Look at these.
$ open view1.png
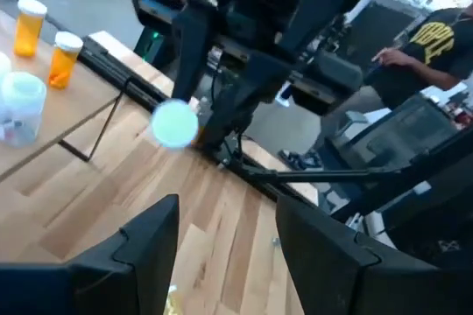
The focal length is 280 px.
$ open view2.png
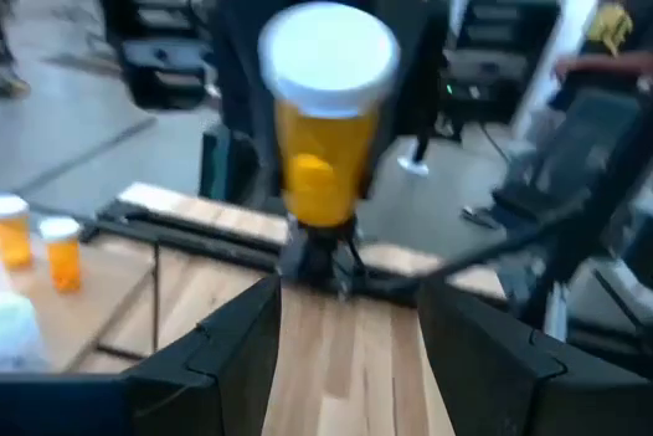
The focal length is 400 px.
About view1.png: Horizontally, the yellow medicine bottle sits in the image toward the left.
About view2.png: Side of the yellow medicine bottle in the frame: left.
